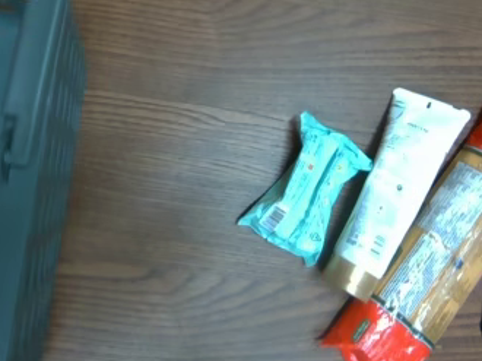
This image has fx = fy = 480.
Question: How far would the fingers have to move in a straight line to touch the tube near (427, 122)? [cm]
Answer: 42.2 cm

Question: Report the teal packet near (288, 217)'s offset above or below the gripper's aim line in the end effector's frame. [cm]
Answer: Down: 19.8 cm

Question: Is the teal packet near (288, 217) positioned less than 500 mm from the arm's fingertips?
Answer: Yes

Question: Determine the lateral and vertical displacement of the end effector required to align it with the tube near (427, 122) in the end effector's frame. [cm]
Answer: Right: 19.7 cm / down: 13.1 cm

